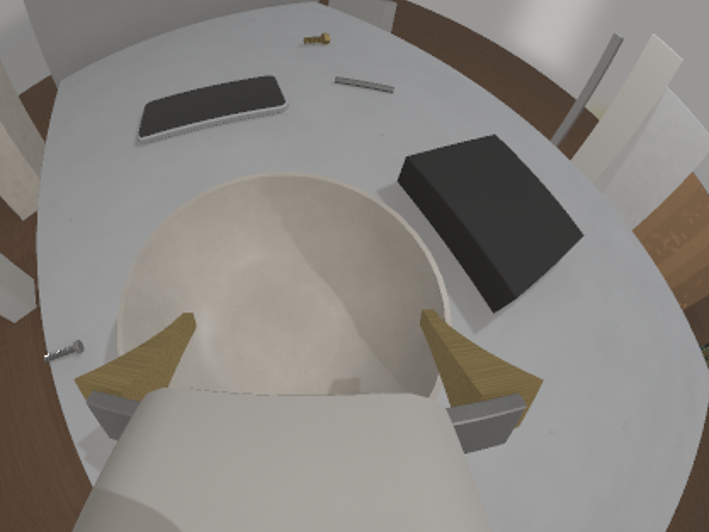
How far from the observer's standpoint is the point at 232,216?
6.09 inches

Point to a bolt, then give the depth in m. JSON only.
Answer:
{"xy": [65, 352], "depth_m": 0.119}

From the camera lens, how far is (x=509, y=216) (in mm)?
191

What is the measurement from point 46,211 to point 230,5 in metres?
0.497

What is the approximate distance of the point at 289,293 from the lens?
16.8cm

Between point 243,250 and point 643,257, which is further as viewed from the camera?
point 643,257

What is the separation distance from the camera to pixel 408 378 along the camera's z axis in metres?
0.130

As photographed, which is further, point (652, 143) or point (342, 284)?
point (652, 143)

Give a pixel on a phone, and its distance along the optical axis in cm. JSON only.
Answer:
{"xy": [211, 107], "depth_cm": 23.1}

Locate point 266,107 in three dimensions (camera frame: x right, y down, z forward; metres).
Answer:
(-0.078, -0.143, 0.238)

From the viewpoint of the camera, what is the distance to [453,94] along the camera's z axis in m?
0.316

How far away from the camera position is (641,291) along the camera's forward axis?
0.732 feet

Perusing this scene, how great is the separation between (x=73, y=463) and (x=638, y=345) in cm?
156.3

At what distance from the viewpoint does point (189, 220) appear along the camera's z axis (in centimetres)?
13.8

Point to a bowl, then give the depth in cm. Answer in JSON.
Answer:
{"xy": [289, 291], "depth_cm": 16.8}

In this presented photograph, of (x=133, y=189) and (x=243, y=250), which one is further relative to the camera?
(x=133, y=189)

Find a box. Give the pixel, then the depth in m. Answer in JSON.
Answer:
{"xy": [490, 215], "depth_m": 0.188}

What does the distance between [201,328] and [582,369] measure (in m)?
0.260

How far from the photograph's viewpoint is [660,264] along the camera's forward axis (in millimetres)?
1428

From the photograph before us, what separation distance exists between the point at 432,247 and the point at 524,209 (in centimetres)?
7.8

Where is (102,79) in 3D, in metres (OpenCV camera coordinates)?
(-0.359, -0.267, 0.263)
